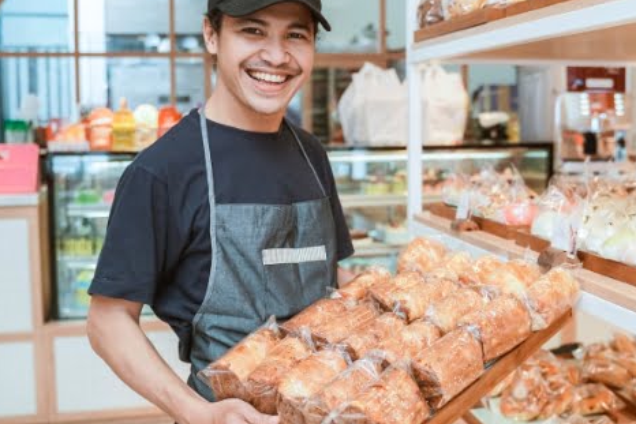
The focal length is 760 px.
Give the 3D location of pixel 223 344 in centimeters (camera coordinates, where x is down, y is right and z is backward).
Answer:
(26, -19, -152)

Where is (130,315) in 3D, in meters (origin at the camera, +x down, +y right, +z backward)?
(0.20, -0.36, -1.49)

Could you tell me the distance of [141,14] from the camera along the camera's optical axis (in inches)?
300

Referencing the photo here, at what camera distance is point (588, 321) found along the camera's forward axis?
12.0ft

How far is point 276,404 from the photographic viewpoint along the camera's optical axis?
1205 millimetres

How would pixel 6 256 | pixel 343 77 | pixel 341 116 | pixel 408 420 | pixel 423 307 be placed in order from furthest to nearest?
pixel 343 77 > pixel 341 116 > pixel 6 256 > pixel 423 307 > pixel 408 420

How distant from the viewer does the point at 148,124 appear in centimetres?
405

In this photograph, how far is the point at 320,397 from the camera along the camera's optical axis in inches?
43.7

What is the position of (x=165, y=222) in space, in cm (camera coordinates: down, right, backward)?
(2, -30, -151)

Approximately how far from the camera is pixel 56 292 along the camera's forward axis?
398cm

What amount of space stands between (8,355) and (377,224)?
6.96 feet

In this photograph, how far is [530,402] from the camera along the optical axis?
1986 mm

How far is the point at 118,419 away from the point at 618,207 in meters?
3.07

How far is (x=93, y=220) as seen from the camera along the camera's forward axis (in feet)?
13.6

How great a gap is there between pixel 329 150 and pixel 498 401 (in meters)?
2.20

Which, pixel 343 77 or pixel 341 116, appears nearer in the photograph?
pixel 341 116

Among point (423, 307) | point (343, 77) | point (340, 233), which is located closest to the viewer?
point (423, 307)

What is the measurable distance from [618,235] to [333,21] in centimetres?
654

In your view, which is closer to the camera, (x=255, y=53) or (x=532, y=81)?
(x=255, y=53)

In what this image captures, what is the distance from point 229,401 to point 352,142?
127 inches

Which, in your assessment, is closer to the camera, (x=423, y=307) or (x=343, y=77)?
(x=423, y=307)

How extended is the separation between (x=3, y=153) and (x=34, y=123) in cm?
135

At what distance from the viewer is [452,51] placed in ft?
6.07
